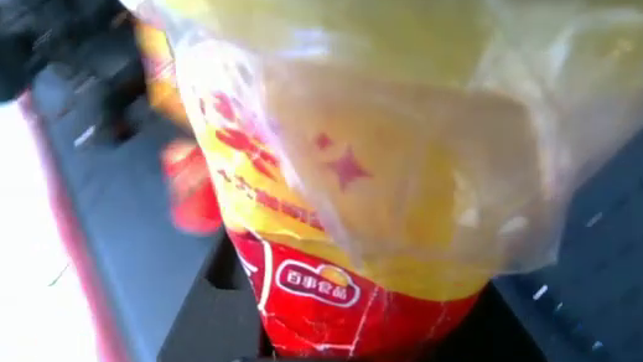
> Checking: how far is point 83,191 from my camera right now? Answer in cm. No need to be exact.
43
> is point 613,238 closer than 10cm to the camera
no
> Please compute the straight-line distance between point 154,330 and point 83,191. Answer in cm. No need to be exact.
18
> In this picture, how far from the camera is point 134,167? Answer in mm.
459
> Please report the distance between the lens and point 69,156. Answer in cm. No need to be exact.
45
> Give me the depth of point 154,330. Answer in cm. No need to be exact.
36
